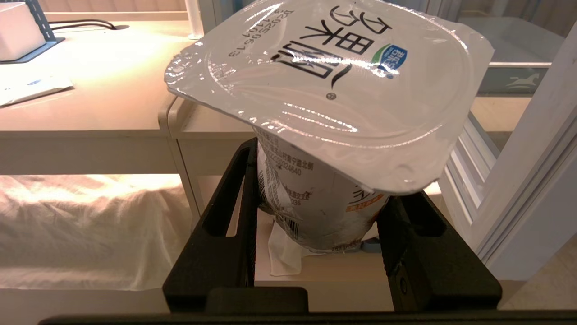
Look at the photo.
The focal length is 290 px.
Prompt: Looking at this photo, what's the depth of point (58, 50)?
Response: About 77.1cm

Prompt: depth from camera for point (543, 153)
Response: About 18.5cm

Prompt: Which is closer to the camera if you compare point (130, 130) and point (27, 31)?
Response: Point (130, 130)

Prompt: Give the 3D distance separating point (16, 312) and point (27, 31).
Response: About 82.0cm

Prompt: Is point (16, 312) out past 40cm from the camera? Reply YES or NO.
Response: YES

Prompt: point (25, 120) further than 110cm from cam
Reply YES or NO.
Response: NO

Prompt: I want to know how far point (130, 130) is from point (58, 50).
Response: About 52.2cm

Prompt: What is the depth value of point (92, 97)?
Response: About 55.9cm

